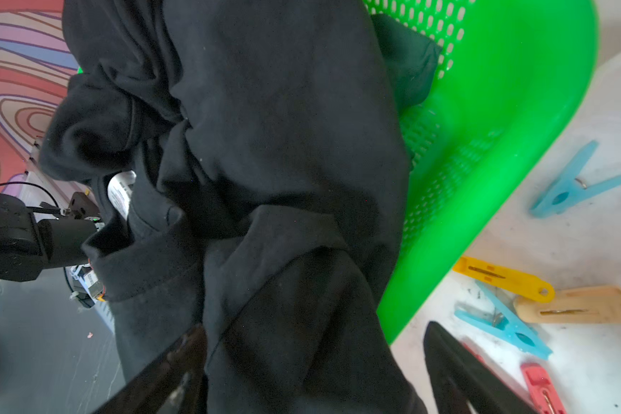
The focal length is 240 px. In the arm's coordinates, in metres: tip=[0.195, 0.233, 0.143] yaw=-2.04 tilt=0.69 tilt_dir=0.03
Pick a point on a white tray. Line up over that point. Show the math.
White tray: pixel (598, 226)
Where the gripper would land: (324, 330)
Gap right in the image ≈ 0.157 m
Gap up in the image ≈ 0.044 m
Image right, in the arm's axes = (cos(yaw), sin(yaw)) = (cos(-2.04), sin(-2.04)) = (-0.452, -0.892)
Image up, in the arm's axes = (-sin(yaw), cos(yaw)) = (0.892, -0.452)
Move = gap right × image right + gap up × image up = 0.157 × (-0.452, -0.892) + 0.044 × (0.892, -0.452) = (-0.032, -0.160) m
Target = tip + move = (0.195, 0.233) + (-0.032, -0.160) = (0.163, 0.073) m
Length of the move = √((-0.032)² + (-0.160)²) = 0.163 m
Already lined up (within 0.02 m)? 0.163 ≥ 0.02, so no
